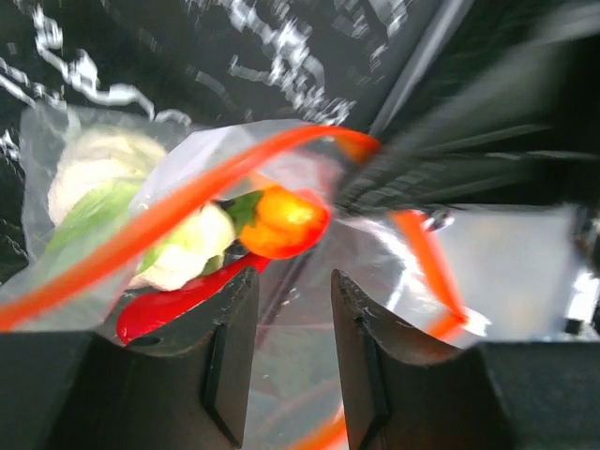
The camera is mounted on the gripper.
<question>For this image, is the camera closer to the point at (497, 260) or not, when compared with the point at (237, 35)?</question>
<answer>nope</answer>
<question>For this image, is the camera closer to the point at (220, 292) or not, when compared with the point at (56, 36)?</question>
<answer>yep</answer>
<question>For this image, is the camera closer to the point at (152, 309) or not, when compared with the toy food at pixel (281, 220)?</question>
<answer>yep</answer>
